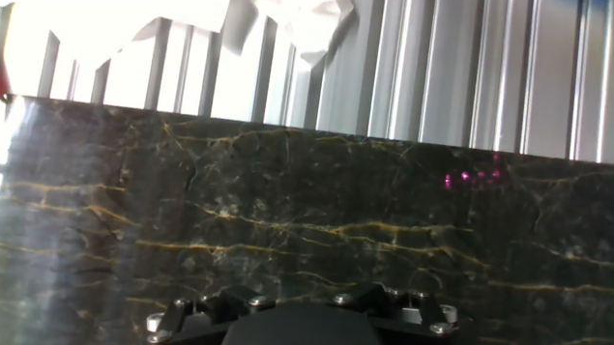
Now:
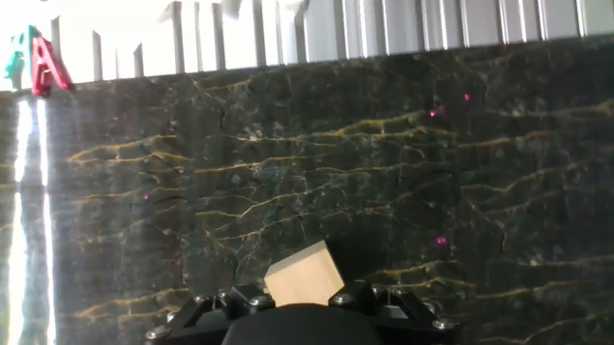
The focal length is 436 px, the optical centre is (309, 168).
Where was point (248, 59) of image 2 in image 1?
[241, 110]
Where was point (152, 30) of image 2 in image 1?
[125, 47]
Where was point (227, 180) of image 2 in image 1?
[177, 262]
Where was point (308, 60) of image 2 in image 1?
[318, 127]
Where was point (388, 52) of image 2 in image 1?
[421, 140]
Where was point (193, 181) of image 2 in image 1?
[133, 254]
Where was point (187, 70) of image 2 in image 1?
[159, 107]
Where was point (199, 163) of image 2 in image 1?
[146, 232]
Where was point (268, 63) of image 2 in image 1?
[265, 120]
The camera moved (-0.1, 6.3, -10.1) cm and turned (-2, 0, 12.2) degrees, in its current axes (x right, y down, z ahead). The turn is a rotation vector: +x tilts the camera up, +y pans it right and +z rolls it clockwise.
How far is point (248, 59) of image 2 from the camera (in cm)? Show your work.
Match in image 1: (241, 110)
Lens distortion: small
Without the rotation = (241, 110) rotated by (2, 0, -12.2) degrees = (228, 110)
Disparity in y = 110 - 59 = 51 px
Pixels from centre = 110 - 168 = -58 px
Depth = (focal length * move down - pixels from centre * move ahead) / disparity = (436 * 6.3 - (-58) * (-10.1)) / 51 = (2746.8 - 585.8) / 51 = 2161 / 51 = 42.4 cm
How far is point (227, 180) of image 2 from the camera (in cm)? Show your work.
Match in image 1: (177, 262)
Lens distortion: small
Without the rotation = (177, 262) rotated by (2, 0, -12.2) degrees = (199, 272)
Disparity in y = 272 - 180 = 92 px
Pixels from centre = 272 - 168 = 104 px
Depth = (focal length * move down - pixels from centre * move ahead) / disparity = (436 * 6.3 - 104 * (-10.1)) / 92 = (2746.8 - (-1050.4)) / 92 = 3797.2 / 92 = 41.3 cm
